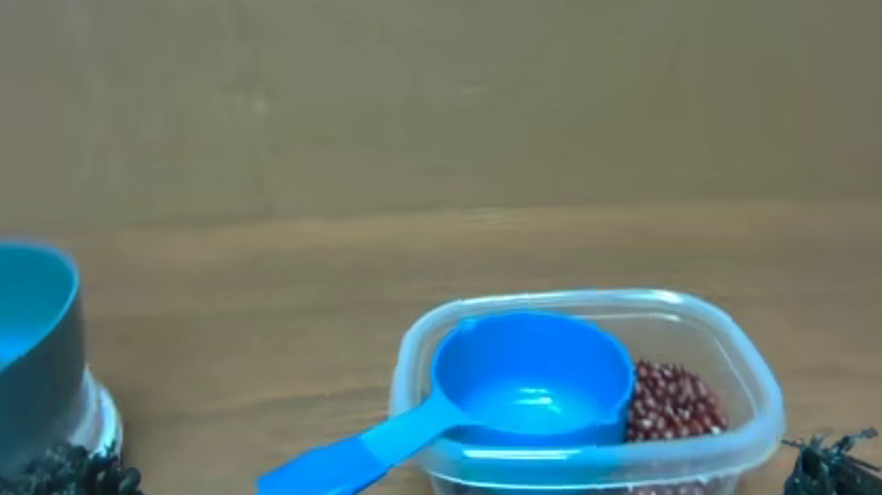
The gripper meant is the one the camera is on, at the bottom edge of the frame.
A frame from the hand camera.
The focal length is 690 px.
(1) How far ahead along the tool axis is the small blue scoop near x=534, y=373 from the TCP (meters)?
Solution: 0.205 m.
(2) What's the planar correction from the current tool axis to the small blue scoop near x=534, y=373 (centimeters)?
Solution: 3.7 cm to the right and 12.8 cm down.
